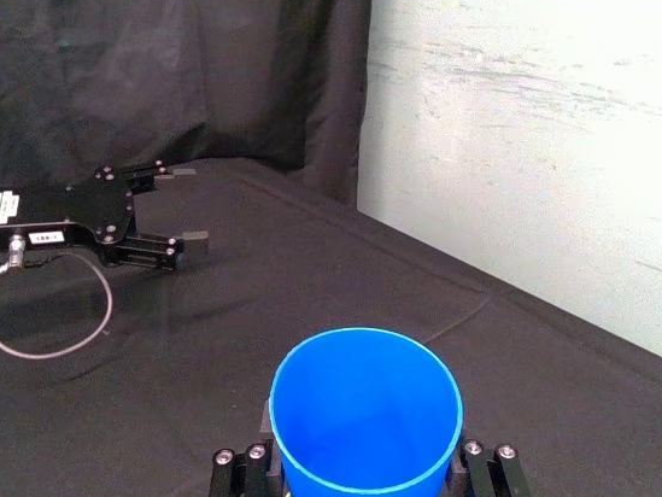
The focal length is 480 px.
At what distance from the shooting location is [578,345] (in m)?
0.403

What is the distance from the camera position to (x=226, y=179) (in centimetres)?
76.7

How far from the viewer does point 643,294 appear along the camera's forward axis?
64.3 centimetres

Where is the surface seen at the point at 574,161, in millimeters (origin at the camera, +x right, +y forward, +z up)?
(345, 673, 124)

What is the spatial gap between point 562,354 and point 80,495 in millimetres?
368

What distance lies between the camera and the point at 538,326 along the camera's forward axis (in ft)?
1.400

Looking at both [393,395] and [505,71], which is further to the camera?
[505,71]

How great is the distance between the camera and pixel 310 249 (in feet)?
1.826

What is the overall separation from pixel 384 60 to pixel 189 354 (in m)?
0.720

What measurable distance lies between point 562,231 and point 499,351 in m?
0.396

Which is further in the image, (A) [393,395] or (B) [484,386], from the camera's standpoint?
(B) [484,386]

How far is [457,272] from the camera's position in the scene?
51.0 centimetres

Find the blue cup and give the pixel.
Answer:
(364, 416)

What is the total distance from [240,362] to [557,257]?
55.5cm

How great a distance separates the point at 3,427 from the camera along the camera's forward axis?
0.319 metres

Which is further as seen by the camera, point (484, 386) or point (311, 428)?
point (484, 386)

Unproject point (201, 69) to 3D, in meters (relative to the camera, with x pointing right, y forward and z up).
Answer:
(-0.206, 0.766, 0.286)

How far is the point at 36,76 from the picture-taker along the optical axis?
2.214 feet
